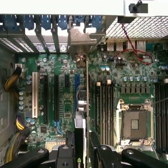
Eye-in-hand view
The empty CPU socket near (135, 123) is approximately two inches in width.
